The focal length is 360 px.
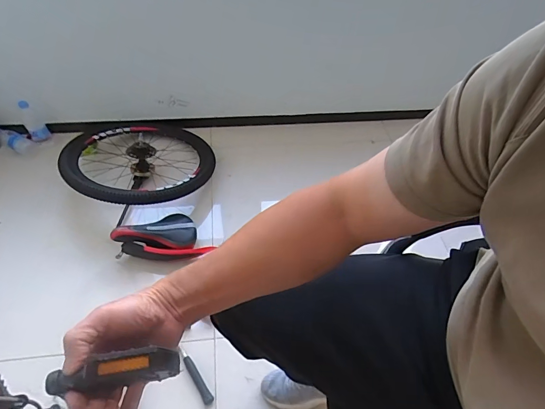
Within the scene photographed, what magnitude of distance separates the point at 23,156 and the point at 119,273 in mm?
599

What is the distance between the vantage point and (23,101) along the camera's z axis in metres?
1.241

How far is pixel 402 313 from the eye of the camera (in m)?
0.436

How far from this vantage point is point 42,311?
3.461ft

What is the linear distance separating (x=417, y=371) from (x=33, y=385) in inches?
36.65

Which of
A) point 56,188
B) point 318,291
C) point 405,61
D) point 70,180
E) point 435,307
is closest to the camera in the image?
point 435,307

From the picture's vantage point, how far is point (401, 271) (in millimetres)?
445

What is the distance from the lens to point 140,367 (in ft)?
1.074

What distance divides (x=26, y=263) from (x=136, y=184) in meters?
0.416

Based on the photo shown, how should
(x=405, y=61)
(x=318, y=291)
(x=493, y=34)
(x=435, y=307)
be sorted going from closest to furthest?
(x=435, y=307)
(x=318, y=291)
(x=493, y=34)
(x=405, y=61)

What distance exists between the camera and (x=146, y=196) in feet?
3.627

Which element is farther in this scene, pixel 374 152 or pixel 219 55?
pixel 374 152

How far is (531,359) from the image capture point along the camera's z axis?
280 millimetres

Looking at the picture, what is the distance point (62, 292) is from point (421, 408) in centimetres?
106.4

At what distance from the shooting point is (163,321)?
15.38 inches

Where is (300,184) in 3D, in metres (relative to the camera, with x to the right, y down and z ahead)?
(0.126, -0.091, 1.614)

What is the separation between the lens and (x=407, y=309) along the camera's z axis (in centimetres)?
43.5

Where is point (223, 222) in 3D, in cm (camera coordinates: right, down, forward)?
(-20.9, 7.6, 153.5)

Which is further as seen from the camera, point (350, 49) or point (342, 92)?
point (342, 92)

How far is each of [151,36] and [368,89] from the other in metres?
0.931

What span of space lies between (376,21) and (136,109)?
973 mm

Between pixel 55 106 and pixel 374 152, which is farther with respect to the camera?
pixel 374 152

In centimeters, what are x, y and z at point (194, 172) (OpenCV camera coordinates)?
(-27.4, -11.2, 126.3)
